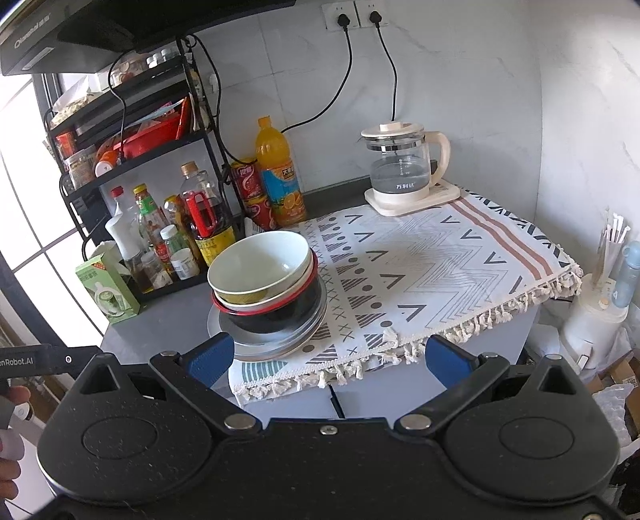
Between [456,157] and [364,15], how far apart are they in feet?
1.705

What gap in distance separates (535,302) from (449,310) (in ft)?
0.567

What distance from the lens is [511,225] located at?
1.798 feet

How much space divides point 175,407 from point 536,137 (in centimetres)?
128.0

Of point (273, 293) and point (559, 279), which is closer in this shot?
point (273, 293)

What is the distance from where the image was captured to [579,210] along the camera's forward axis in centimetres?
81.9

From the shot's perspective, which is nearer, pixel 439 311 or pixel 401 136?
pixel 439 311

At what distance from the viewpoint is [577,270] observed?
1.385 feet

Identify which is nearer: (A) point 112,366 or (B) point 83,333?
(A) point 112,366

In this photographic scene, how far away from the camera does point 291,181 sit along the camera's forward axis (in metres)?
0.688

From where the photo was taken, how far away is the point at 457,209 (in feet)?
2.149

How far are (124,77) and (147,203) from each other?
299 mm

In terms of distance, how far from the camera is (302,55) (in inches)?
23.52

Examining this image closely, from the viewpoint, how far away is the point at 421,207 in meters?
0.665

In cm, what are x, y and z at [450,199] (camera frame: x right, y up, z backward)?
(29.7, 15.8, -67.3)

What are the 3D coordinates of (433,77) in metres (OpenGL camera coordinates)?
(0.299, 0.533, -0.691)

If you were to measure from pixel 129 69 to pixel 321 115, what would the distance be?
1.599ft

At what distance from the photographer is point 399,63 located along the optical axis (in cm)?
65.3

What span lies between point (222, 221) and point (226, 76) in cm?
36.4

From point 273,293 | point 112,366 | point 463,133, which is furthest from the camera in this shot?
point 463,133

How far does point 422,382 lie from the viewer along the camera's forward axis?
21.00 inches

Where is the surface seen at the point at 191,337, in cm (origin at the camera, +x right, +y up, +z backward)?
(-25.2, -13.5, -49.4)

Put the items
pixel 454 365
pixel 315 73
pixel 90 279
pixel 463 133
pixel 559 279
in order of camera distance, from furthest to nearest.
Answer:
pixel 463 133 > pixel 315 73 > pixel 90 279 > pixel 559 279 > pixel 454 365
